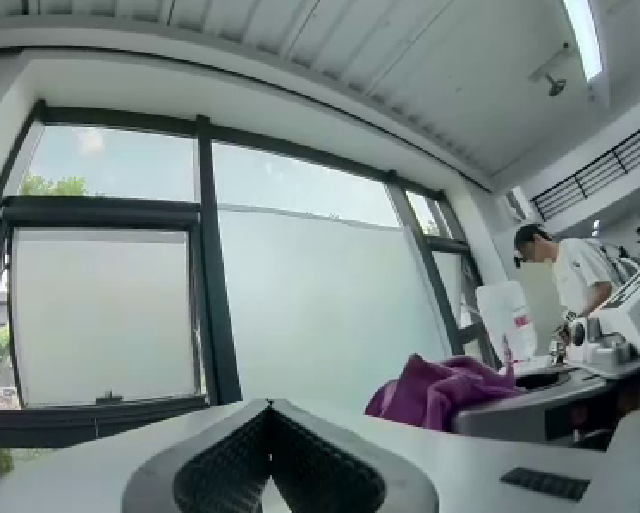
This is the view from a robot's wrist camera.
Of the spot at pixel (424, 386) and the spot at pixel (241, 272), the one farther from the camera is the spot at pixel (241, 272).
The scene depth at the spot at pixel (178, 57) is 984 millimeters.
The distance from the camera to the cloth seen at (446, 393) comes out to 143 millimeters.
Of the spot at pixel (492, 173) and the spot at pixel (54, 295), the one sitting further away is the spot at pixel (492, 173).
